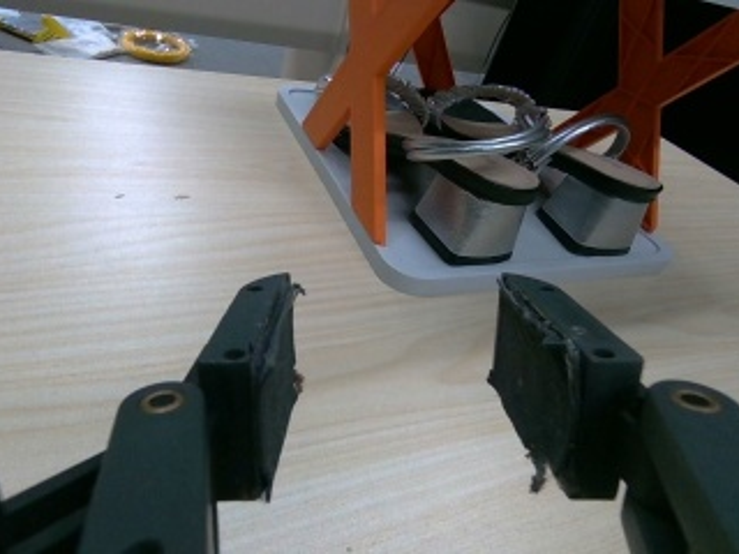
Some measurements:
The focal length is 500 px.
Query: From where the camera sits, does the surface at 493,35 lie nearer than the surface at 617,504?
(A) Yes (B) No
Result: B
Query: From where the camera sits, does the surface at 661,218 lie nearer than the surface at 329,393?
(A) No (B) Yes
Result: A
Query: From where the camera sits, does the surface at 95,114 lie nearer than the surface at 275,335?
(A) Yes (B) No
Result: B
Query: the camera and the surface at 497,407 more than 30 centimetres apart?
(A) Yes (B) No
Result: B
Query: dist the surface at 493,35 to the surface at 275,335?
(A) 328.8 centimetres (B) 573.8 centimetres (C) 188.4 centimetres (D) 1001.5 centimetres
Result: C
